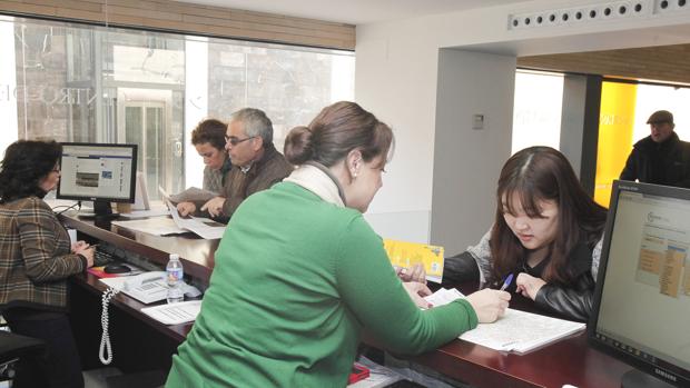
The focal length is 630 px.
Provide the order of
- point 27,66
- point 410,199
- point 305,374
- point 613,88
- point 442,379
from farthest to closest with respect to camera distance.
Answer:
point 613,88, point 410,199, point 27,66, point 442,379, point 305,374

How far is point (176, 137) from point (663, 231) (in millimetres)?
5084

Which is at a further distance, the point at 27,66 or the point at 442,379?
the point at 27,66

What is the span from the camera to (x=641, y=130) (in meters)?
8.12

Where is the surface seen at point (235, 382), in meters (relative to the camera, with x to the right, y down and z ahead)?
(-0.22, 0.38, 1.27)

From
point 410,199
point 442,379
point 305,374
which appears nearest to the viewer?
point 305,374

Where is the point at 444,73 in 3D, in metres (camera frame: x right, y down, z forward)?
(0.88, -1.06, 5.61)

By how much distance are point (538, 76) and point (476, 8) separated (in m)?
2.02

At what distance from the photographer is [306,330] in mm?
1277

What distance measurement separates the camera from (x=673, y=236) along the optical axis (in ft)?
3.75

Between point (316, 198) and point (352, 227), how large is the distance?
14cm

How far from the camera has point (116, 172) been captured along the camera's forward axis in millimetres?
3609

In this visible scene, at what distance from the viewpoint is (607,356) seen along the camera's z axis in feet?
4.51

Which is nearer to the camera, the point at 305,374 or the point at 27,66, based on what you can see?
the point at 305,374

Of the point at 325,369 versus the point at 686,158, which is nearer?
the point at 325,369

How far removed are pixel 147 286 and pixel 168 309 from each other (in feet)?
1.02

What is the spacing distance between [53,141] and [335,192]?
214 centimetres

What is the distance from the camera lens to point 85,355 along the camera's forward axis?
3.54 metres

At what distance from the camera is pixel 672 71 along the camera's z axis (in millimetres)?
7738

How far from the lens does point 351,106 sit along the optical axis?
147 cm

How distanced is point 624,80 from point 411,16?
3276 millimetres

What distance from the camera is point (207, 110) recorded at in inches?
231

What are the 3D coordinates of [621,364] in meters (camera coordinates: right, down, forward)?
(0.59, 0.36, 1.34)
